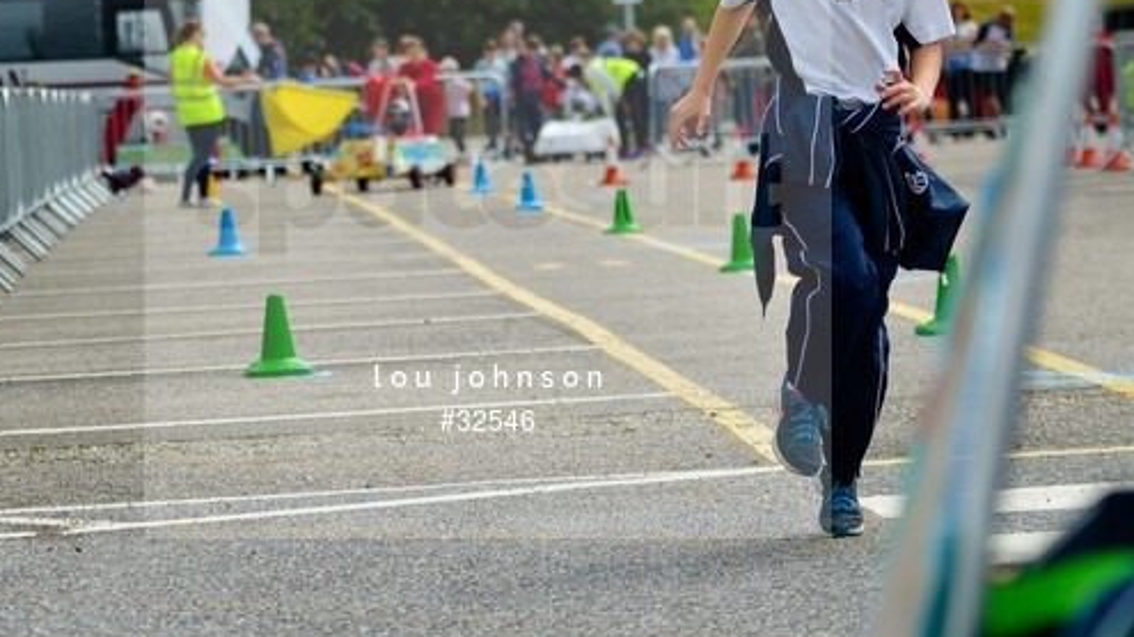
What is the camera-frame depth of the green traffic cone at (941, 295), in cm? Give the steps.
Opposite edges: (954, 254), (919, 336)
Actual span parallel to the image plane ≈ 40.6 cm
Span in the image = sqrt((954 - 919)^2 + (336 - 254)^2) = 89 px
Focal length ≈ 3110 px
Distance from the camera = focal length * actual span / span in the image = 3110 * 40.6 / 89 = 1418.7 cm
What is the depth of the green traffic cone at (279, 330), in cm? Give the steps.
Opposite edges: (277, 292), (277, 377)
Actual span parallel to the image plane ≈ 37.9 cm
Span in the image = 377 - 292 = 85 px
Distance from the camera = focal length * actual span / span in the image = 3110 * 37.9 / 85 = 1386.7 cm
